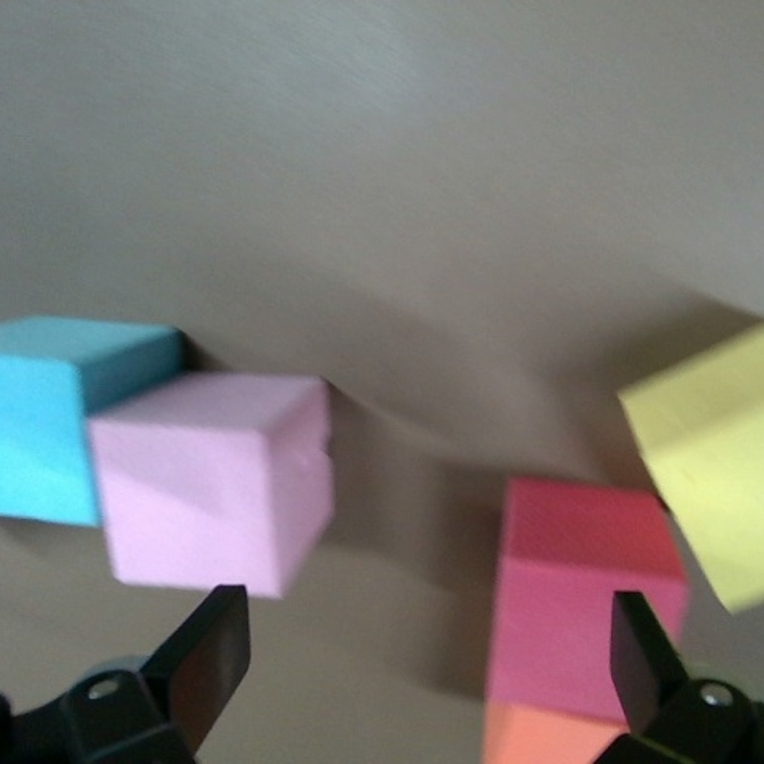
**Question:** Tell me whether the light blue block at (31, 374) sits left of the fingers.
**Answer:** Yes

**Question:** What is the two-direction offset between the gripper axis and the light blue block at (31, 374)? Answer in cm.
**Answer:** 12.9 centimetres to the left; 6.4 centimetres up

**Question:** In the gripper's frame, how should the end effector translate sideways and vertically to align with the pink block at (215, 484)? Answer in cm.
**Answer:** 7.1 centimetres to the left; 2.9 centimetres up

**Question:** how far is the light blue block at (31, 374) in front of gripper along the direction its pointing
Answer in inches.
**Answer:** 1.4 inches

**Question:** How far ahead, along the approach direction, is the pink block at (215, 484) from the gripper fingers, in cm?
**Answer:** 3.5 centimetres

